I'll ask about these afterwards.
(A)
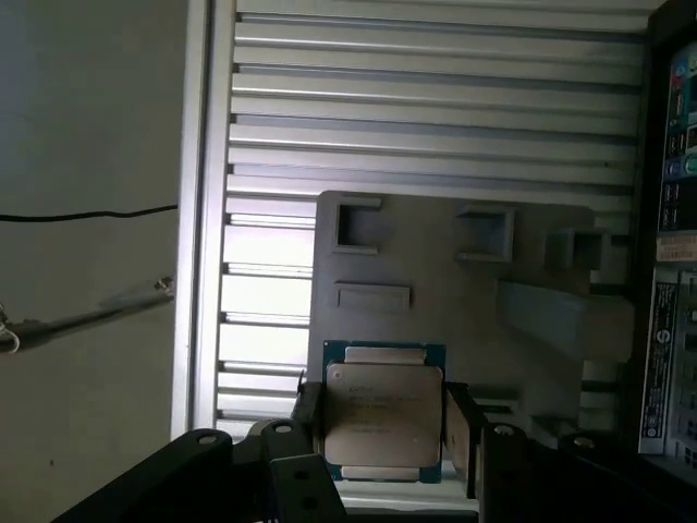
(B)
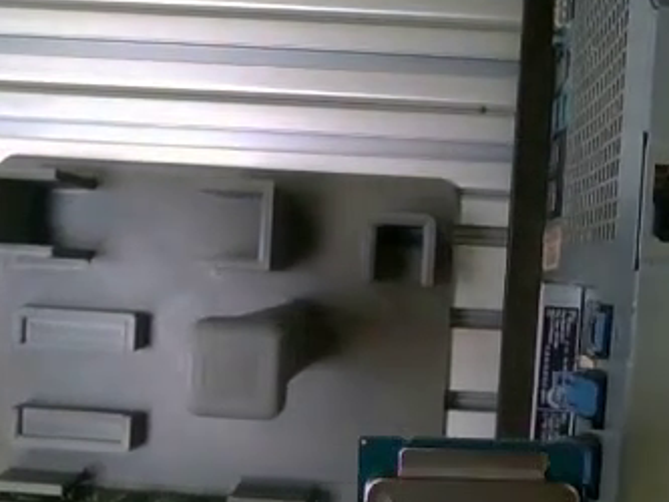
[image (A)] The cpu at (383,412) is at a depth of 156 millimetres.
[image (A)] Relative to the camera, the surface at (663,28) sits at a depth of 305 millimetres.
